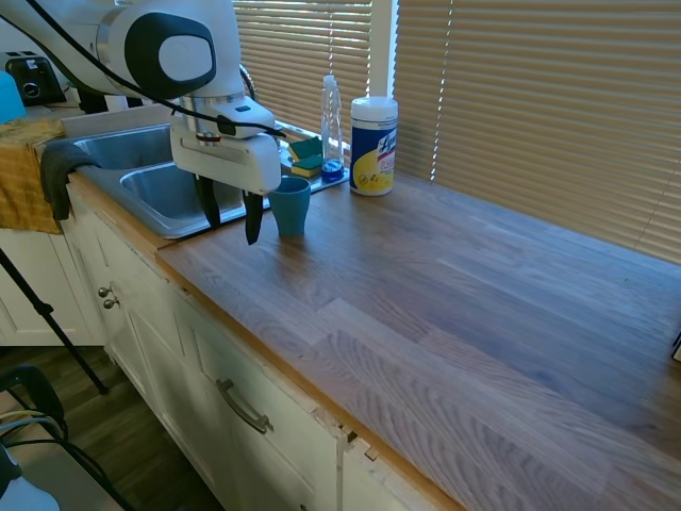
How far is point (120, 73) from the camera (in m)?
0.446
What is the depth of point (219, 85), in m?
0.530
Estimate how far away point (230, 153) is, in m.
0.580
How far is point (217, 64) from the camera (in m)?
0.497
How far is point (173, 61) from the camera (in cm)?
44.6
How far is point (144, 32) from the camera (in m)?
0.423
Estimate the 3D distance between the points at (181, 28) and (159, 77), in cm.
5.6
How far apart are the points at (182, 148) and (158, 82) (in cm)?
19.5
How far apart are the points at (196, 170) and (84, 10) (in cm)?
23.3
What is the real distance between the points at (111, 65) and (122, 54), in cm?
2.6
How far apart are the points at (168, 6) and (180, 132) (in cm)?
19.8
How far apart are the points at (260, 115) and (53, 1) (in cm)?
24.0
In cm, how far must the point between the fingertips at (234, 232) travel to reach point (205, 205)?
6.2
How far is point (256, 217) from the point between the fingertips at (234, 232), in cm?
6.8
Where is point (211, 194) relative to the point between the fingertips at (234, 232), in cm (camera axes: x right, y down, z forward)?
-3.4, -6.0, -1.1
